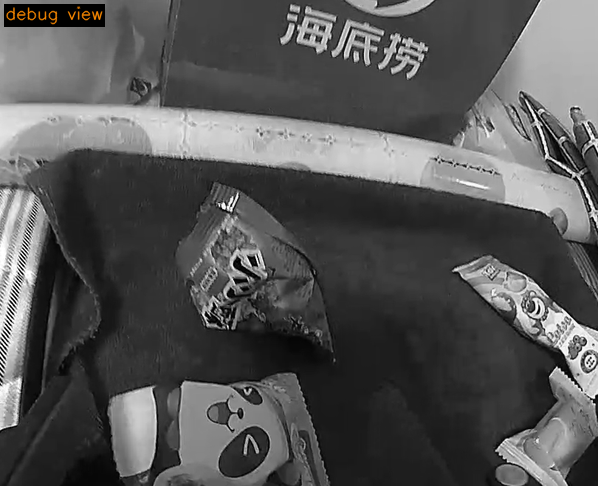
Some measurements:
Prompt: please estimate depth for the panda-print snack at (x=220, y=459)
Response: 10.6 cm.

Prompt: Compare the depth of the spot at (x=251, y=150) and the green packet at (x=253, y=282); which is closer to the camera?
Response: The green packet at (x=253, y=282).

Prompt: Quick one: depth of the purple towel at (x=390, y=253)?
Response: 26.4 cm.

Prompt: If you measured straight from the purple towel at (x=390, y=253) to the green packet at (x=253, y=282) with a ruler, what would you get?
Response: 11.6 cm.

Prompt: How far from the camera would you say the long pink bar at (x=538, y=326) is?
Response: 24.4 cm.

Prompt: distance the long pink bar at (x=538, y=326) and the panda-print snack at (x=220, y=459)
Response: 21.6 cm.

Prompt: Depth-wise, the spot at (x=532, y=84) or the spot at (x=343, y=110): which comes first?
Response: The spot at (x=343, y=110).

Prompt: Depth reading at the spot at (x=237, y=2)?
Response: 23.0 cm.

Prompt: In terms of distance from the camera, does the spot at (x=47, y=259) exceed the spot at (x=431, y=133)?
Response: No.

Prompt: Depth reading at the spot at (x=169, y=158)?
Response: 21.2 cm.

